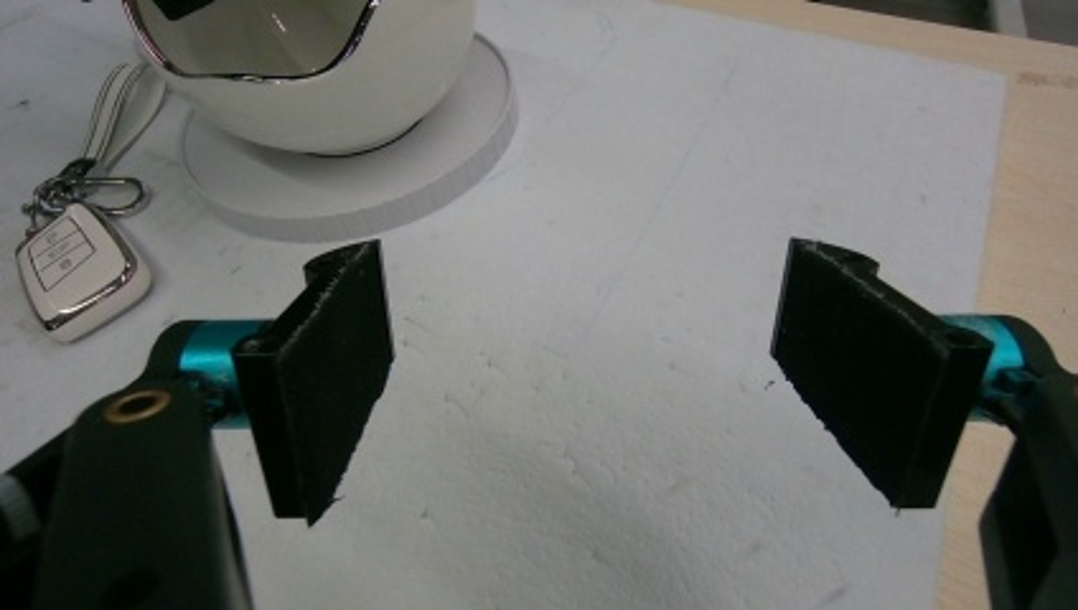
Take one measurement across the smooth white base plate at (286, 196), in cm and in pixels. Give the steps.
True size ~ 14.5 cm
Edge pixels: (207, 195), (514, 111)
Size in pixels = sqrt((514 - 207)**2 + (195 - 111)**2) = 318 px
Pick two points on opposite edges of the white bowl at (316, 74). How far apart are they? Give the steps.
True size ~ 11.0 cm
Edge pixels: (163, 77), (456, 77)
Size in pixels = 456 - 163 = 293 px
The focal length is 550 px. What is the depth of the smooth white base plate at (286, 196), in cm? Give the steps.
Distance from the camera = focal length * true size / size in pixels = 550 * 14.5 / 318 = 25.1 cm
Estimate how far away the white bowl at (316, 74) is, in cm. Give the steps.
Distance from the camera = focal length * true size / size in pixels = 550 * 11.0 / 293 = 20.6 cm
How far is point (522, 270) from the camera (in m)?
0.224
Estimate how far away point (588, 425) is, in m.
0.182
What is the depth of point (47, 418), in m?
0.198
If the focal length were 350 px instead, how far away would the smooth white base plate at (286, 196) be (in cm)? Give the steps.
Distance from the camera = focal length * true size / size in pixels = 350 * 14.5 / 318 = 16.0 cm
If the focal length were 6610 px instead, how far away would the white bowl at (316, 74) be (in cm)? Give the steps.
Distance from the camera = focal length * true size / size in pixels = 6610 * 11.0 / 293 = 248.2 cm
